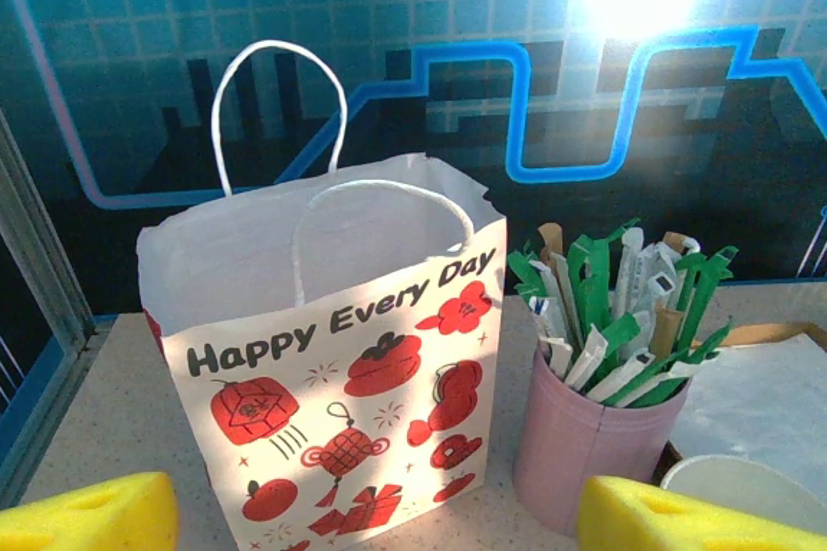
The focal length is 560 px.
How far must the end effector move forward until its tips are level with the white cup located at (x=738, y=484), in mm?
169 millimetres
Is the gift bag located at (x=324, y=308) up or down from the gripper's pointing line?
down
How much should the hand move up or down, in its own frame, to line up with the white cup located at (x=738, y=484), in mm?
down 163 millimetres
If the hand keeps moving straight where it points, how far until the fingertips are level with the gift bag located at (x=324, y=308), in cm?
18.6 centimetres
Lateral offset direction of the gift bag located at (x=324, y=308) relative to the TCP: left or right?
left
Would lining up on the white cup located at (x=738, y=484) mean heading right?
yes
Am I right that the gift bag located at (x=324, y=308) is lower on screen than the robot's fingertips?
no
